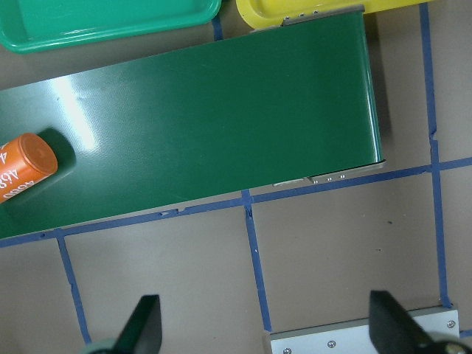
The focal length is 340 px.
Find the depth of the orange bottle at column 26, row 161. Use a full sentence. The depth of the orange bottle at column 26, row 161 is 32.3 cm.
